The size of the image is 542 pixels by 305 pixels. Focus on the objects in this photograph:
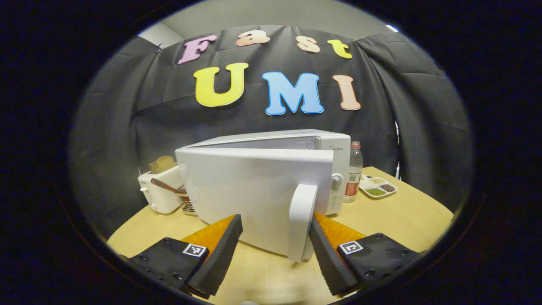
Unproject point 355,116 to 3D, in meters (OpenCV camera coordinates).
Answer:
(0.615, -0.309, 0.790)

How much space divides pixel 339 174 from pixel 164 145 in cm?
92.5

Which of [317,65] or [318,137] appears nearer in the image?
[318,137]

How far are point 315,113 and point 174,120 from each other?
0.896m

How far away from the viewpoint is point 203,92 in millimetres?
676

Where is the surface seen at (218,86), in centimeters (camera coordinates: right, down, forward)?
(-31.5, -47.6, 69.1)

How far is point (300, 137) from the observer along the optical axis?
0.298 m

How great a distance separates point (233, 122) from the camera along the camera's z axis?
743 millimetres

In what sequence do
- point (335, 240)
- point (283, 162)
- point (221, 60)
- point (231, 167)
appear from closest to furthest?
point (335, 240), point (283, 162), point (231, 167), point (221, 60)

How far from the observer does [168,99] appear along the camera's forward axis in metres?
0.632

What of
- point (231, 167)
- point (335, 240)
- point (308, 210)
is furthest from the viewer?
point (231, 167)

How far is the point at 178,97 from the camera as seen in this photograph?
647mm

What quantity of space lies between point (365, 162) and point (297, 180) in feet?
3.127

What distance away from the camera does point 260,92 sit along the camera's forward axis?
2.401ft

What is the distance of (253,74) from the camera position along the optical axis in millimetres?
707

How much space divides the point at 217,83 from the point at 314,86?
63.4 cm

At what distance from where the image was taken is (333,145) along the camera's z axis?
29.3 cm

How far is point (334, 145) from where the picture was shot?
0.960 ft

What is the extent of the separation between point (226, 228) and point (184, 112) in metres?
0.822

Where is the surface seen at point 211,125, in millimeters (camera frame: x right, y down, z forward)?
(-340, -190, 721)

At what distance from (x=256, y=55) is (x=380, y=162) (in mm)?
1269

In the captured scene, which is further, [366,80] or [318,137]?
[366,80]

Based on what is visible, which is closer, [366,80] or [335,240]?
[335,240]
